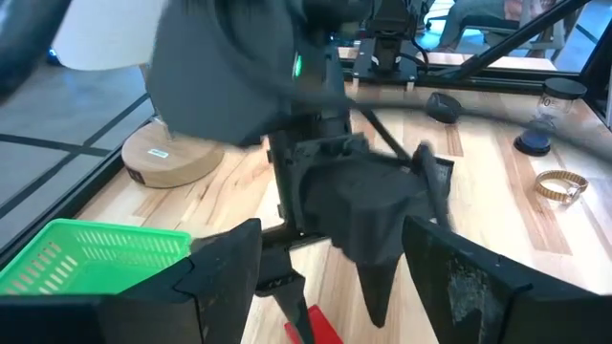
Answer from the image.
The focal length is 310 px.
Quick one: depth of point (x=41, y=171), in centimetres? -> 184.9
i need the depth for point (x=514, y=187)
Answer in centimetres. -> 40.3
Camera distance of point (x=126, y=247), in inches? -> 12.4
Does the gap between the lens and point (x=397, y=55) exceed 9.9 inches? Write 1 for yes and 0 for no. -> 1
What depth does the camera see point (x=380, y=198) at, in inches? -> 5.4
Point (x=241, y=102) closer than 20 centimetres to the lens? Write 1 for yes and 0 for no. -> 1
